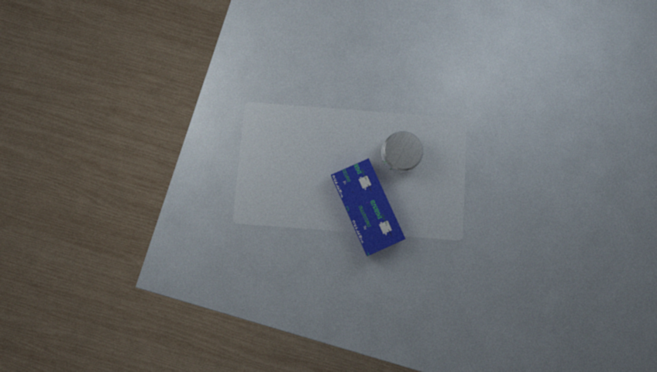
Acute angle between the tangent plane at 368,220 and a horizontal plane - 0°
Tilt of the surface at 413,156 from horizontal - 0°
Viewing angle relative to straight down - 6°
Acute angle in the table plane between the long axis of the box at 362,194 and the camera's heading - 26°
